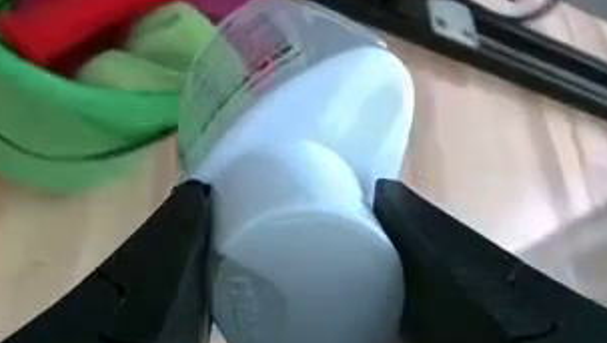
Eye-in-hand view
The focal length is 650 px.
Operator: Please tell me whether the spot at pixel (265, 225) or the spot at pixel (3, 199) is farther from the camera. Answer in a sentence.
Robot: For the spot at pixel (265, 225) versus the spot at pixel (3, 199), the deeper object is the spot at pixel (3, 199).
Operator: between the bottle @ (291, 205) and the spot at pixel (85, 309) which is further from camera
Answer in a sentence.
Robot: Between the spot at pixel (85, 309) and the bottle @ (291, 205), the one that lies farther from the camera is the bottle @ (291, 205).
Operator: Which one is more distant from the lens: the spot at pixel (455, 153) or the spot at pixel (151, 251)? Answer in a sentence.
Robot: As for the spot at pixel (455, 153) and the spot at pixel (151, 251), the farther away is the spot at pixel (455, 153).
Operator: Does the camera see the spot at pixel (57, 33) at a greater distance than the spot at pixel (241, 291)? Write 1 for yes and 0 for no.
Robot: 1
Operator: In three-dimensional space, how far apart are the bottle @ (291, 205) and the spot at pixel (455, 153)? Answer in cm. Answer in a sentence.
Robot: Between the bottle @ (291, 205) and the spot at pixel (455, 153), the distance is 48.5 cm.
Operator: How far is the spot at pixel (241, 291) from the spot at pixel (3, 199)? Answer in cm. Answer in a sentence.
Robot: Between the spot at pixel (241, 291) and the spot at pixel (3, 199), the distance is 30.0 cm.
